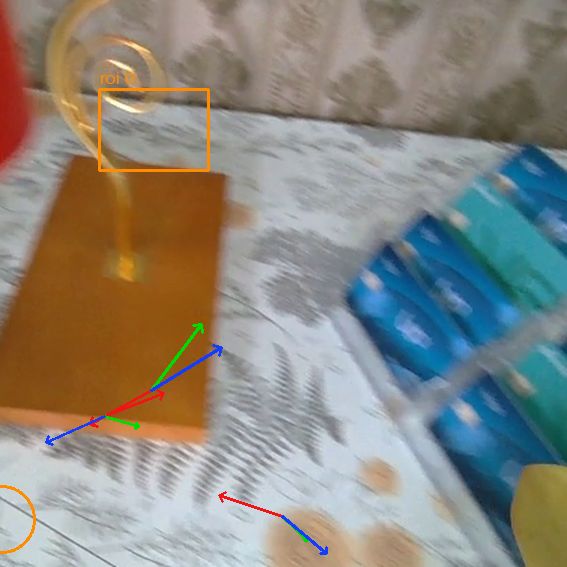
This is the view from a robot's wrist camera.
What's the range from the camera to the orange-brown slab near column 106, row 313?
Around 31.3cm

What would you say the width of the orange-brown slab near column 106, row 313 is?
Around 11.7cm

